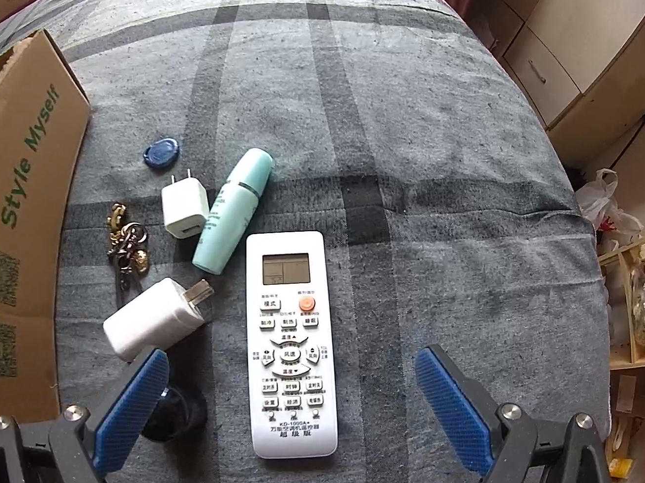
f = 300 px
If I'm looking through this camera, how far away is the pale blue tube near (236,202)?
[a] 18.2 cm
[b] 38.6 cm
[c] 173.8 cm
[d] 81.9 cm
[a] 18.2 cm
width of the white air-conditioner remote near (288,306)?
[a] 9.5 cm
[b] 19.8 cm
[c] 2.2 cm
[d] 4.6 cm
[d] 4.6 cm
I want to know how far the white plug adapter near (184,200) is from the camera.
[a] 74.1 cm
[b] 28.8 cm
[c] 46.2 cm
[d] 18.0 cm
[d] 18.0 cm
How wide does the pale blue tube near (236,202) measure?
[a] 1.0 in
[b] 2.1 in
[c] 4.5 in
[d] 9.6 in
[a] 1.0 in
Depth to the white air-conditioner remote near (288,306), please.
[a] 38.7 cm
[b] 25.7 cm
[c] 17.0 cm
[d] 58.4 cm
[c] 17.0 cm
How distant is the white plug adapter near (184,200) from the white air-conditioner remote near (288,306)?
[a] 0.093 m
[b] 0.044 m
[a] 0.093 m
